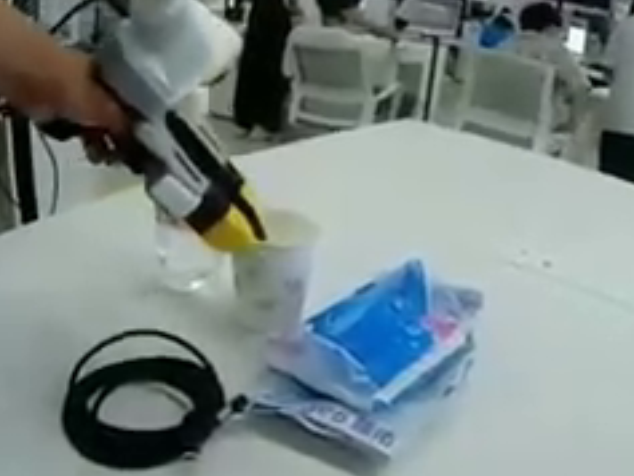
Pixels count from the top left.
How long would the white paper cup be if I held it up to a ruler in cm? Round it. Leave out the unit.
10
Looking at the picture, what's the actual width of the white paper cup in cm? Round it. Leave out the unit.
6
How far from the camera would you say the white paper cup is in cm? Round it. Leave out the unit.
42
